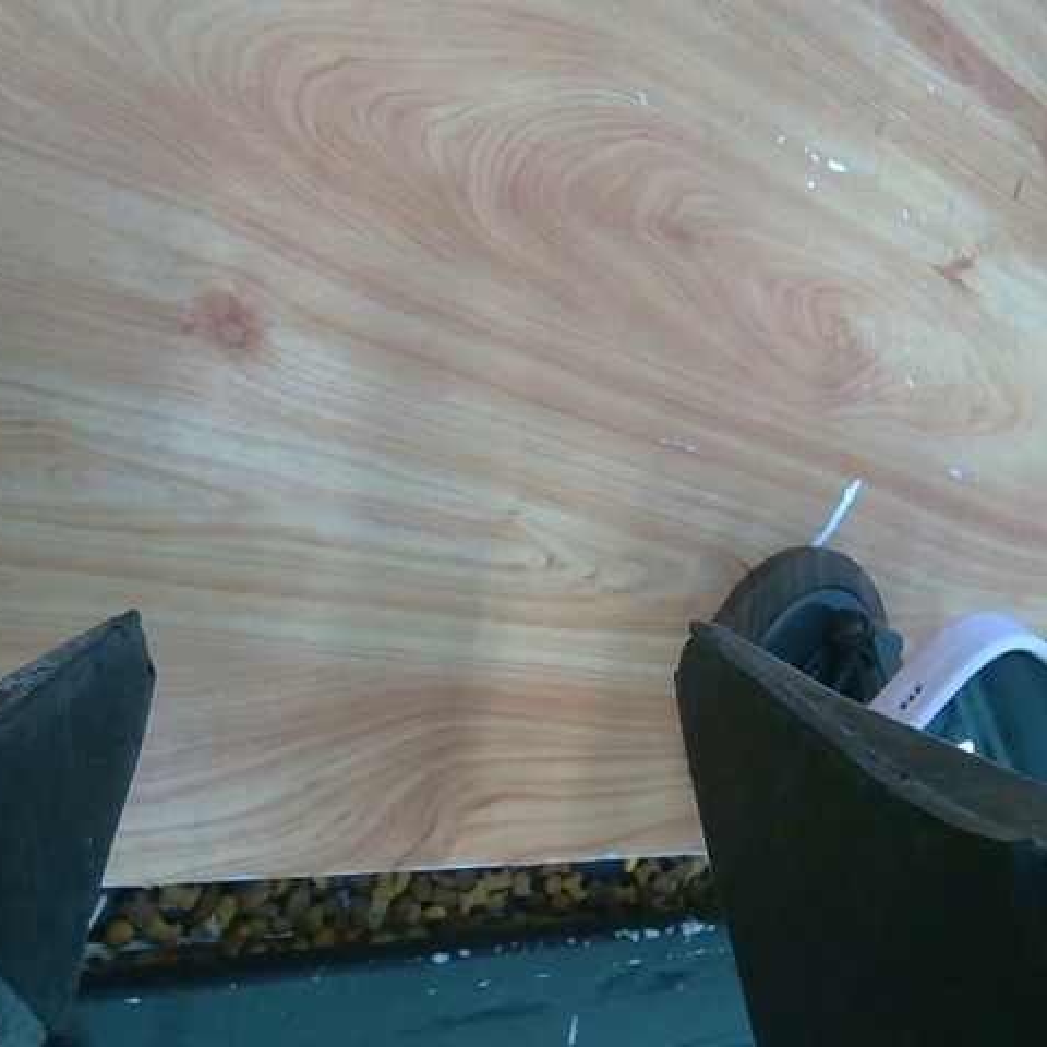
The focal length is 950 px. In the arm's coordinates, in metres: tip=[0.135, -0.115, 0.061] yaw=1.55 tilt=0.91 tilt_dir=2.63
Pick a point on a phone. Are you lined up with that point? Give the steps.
Phone: at (997, 692)
Spot straight below the gripper: (266, 586)
Error right in the image ≈ 0.127 m
Error up in the image ≈ -0.018 m
Image right, in the arm's axes = (cos(yaw), sin(yaw)) = (cos(1.55), sin(1.55)) = (0.021, 1.000)
Image up, in the arm's axes = (-sin(yaw), cos(yaw)) = (-1.000, 0.021)
Move = error right * image right + error up * image up = 0.127 * (0.021, 1.000) + (-0.018) * (-1.000, 0.021) = (0.021, 0.127) m
Target = tip + move = (0.135, -0.115) + (0.021, 0.127) = (0.156, 0.012) m
Distance to move = sqrt(0.021^2 + 0.127^2) = 0.129 m
Lined up (within 0.02 m)? 0.129 >= 0.02, so no
